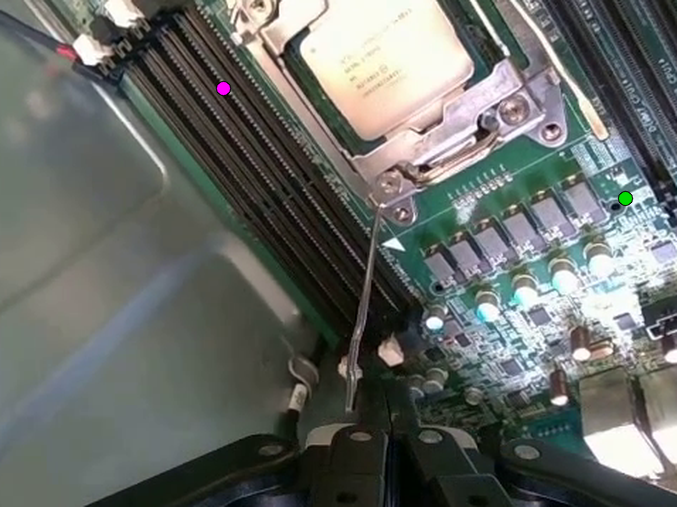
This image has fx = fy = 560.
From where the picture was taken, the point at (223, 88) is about 19.4 cm away.
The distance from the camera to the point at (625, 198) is 17.4 cm.
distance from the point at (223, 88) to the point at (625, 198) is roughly 13.8 cm
